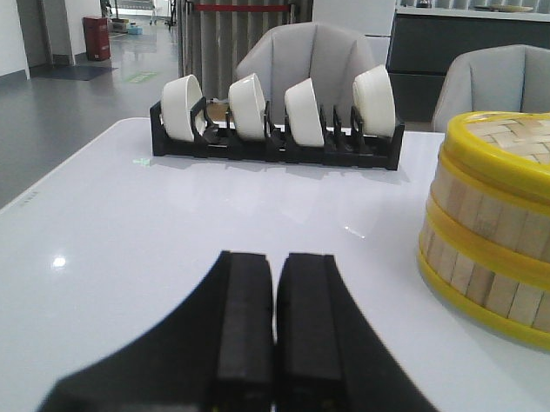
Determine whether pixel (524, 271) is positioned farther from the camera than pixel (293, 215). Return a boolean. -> false
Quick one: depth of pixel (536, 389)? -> approximately 31.9cm
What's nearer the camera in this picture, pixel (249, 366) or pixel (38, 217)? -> pixel (249, 366)
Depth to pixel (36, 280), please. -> approximately 40.3cm
